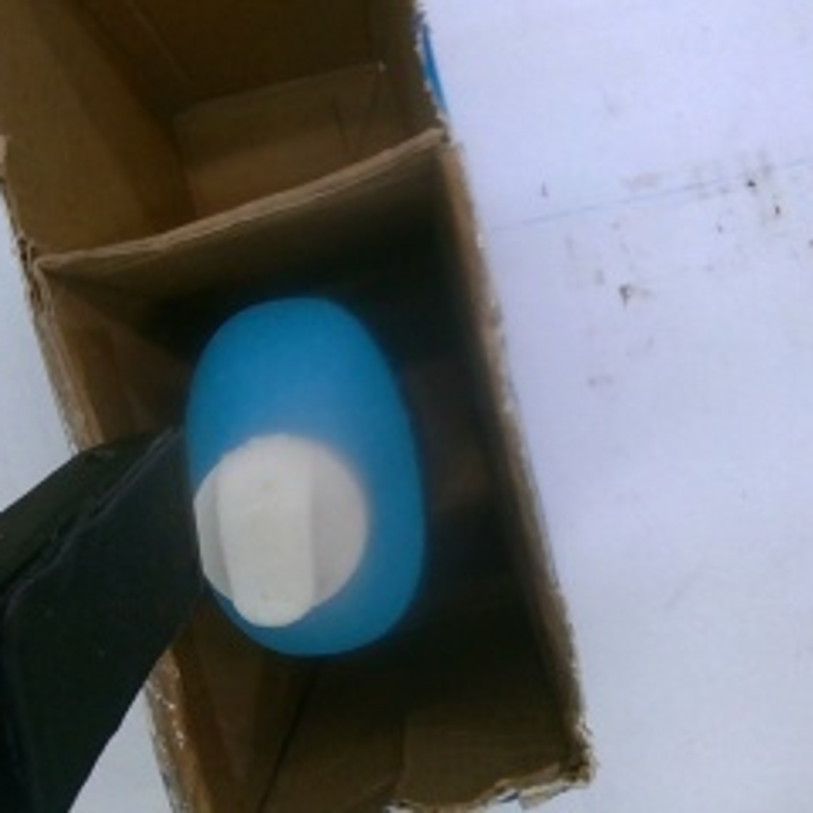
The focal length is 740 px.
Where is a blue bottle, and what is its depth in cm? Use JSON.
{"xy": [306, 482], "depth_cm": 13.2}
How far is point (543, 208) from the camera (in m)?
0.329
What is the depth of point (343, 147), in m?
0.322
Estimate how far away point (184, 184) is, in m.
0.311
